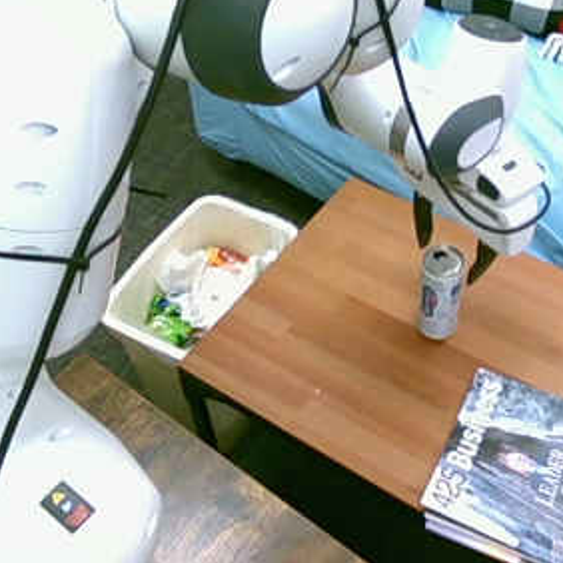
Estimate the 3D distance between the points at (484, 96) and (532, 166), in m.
0.14
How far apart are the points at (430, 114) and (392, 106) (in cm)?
4.2
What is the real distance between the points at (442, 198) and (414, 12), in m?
0.41
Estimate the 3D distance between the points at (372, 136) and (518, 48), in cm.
16.8
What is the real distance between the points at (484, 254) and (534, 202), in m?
0.10
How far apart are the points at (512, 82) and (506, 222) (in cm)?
15.8
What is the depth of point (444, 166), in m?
0.77
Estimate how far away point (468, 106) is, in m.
0.75
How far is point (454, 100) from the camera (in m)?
0.75
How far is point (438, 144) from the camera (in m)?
0.75
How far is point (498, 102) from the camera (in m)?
0.78
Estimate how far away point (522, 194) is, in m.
0.86
